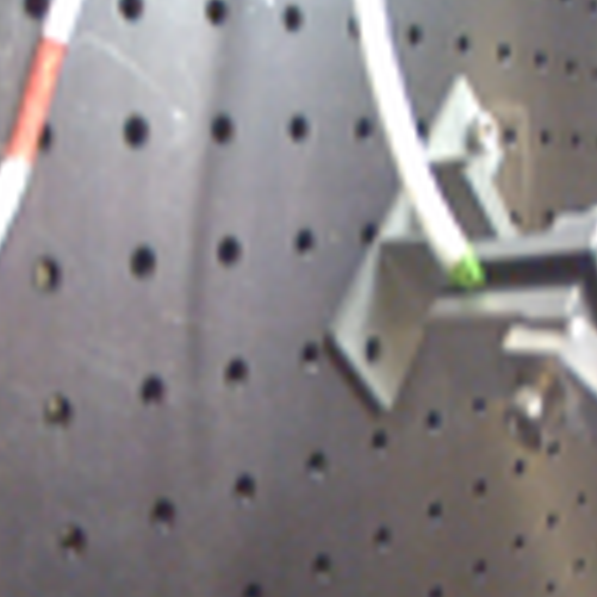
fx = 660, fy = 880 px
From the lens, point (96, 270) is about 15.4 centimetres away.
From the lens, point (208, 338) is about 17.2 centimetres away.
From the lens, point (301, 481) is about 19.0 centimetres away.
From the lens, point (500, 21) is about 23.7 centimetres away.
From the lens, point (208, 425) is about 17.2 centimetres away.
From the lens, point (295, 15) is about 19.0 centimetres away.
